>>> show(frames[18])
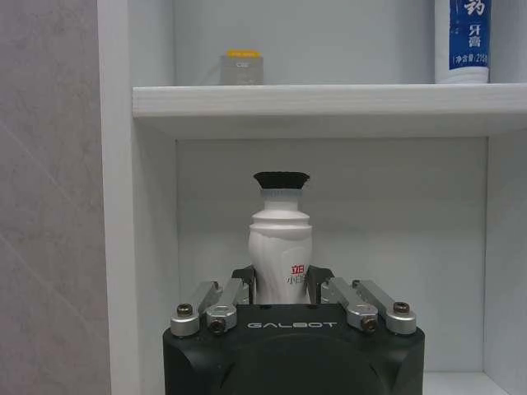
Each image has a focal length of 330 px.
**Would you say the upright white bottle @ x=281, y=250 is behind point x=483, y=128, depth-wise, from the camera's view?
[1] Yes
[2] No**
2

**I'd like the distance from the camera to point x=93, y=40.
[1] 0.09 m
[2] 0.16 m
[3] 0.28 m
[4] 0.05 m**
3

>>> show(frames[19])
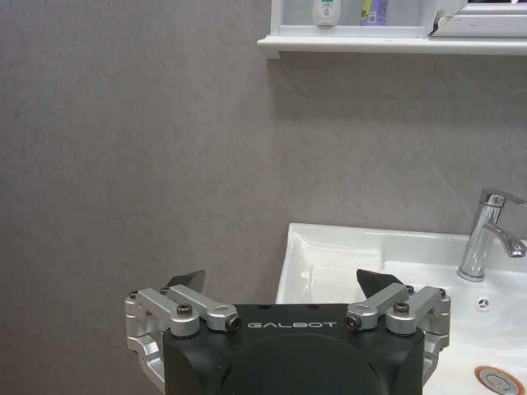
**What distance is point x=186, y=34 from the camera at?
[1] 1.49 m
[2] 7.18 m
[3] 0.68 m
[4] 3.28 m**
3

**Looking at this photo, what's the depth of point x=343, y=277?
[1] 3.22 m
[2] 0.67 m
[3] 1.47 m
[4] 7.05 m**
2

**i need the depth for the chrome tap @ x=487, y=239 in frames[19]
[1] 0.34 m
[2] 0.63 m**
2

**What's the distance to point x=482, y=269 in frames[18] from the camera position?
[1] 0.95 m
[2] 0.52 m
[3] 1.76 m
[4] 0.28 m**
4

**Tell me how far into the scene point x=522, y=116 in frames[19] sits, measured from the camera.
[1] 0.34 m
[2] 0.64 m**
2

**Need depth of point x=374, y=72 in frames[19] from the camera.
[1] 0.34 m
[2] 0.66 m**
2

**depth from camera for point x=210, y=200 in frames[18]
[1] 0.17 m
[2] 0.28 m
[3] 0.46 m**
2

